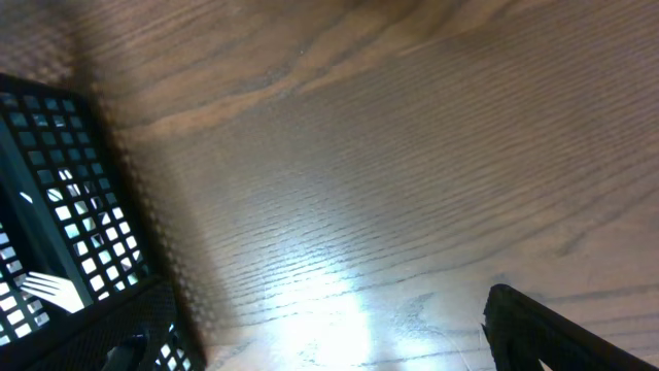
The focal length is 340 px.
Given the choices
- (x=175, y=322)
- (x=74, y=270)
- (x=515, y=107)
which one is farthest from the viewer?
(x=175, y=322)

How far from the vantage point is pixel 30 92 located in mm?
211

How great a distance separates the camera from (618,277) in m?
0.25

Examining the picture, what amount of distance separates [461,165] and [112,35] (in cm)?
28.2

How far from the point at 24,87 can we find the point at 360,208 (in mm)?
237

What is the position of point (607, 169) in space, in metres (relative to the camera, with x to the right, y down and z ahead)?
(0.200, -0.010, 0.236)

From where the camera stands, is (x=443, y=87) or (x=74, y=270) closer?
(x=74, y=270)

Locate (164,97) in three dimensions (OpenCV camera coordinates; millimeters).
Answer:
(-126, -67, 259)

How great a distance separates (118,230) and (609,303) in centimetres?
37.6

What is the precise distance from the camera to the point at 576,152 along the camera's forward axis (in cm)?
23.6

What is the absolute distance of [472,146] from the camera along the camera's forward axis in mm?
243

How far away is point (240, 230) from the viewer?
0.27 m

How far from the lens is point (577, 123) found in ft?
0.76

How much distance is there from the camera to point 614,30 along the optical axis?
0.722 feet

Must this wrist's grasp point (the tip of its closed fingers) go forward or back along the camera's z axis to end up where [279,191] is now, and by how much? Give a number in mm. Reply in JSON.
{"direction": "forward", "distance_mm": 169}

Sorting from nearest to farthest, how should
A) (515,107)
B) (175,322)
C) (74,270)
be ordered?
(74,270), (515,107), (175,322)

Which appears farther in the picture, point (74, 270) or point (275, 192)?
point (275, 192)

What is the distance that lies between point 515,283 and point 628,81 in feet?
0.53

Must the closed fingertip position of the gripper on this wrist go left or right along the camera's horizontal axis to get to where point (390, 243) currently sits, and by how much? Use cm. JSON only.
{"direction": "right", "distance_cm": 5.1}

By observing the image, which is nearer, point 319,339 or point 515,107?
point 515,107

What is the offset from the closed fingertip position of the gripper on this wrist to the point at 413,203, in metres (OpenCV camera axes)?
(0.066, -0.020, 0.160)

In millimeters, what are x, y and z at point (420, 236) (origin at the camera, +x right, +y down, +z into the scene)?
(73, 41, 259)

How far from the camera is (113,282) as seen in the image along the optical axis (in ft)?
0.74

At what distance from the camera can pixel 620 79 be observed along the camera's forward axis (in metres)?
0.23

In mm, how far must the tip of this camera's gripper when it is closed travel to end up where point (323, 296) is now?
191

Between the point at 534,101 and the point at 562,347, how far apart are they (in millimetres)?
215

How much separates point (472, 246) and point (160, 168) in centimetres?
25.5
